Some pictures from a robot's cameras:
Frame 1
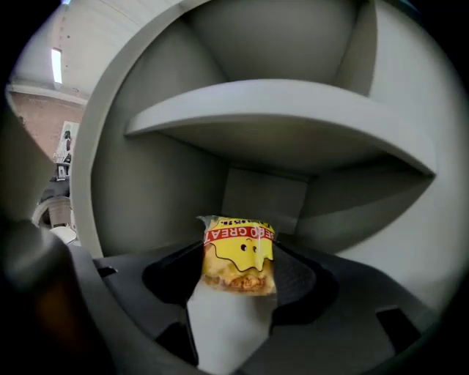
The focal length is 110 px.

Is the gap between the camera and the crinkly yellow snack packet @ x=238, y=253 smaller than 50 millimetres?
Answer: no
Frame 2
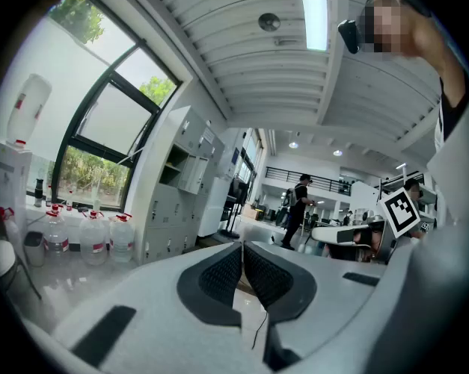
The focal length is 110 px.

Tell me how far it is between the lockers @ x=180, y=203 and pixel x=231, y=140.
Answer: 2187 millimetres
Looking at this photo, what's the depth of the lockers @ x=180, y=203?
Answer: 1273 millimetres
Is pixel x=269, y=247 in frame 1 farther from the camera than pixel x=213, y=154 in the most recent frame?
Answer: no
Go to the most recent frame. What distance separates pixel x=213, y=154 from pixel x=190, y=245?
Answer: 1441 millimetres
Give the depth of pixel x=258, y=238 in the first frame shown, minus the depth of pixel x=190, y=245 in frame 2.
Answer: -1475 millimetres
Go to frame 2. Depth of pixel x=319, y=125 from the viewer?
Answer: 1591 millimetres
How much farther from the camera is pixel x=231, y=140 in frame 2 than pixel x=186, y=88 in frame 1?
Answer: 2669 millimetres
